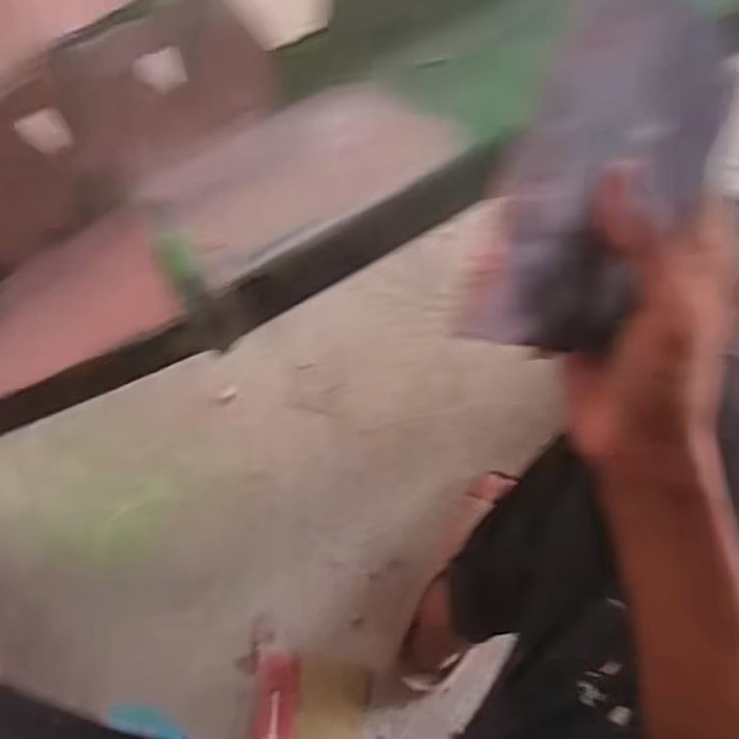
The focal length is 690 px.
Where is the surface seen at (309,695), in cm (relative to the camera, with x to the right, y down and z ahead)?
(-7.8, 41.7, 80.5)

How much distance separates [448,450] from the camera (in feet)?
3.056

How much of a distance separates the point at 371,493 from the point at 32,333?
580 mm

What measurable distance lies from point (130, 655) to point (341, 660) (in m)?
0.274

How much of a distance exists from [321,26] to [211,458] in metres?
0.627

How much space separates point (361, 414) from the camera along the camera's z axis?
3.016ft

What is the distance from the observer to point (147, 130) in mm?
340

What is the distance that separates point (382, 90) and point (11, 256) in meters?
0.200

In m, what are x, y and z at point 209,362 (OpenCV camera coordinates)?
(-0.209, 0.001, 0.916)

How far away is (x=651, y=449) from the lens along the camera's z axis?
31.4cm

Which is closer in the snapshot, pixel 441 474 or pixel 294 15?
pixel 294 15

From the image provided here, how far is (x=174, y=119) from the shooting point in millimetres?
346

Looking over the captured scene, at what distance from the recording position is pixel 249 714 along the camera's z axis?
76.7 cm

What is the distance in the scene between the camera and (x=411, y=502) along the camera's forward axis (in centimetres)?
88.9

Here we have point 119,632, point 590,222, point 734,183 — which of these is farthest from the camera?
point 734,183

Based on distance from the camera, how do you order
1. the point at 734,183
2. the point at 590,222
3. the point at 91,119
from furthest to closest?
the point at 734,183 > the point at 91,119 > the point at 590,222

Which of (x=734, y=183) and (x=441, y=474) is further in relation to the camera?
(x=734, y=183)

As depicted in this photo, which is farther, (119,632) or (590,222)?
(119,632)

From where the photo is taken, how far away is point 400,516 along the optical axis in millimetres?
883

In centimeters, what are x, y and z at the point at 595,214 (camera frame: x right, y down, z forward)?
(8.4, -5.2, 28.6)

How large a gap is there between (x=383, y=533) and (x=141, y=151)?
630 millimetres

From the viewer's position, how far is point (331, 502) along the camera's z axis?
889mm

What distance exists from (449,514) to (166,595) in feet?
1.267
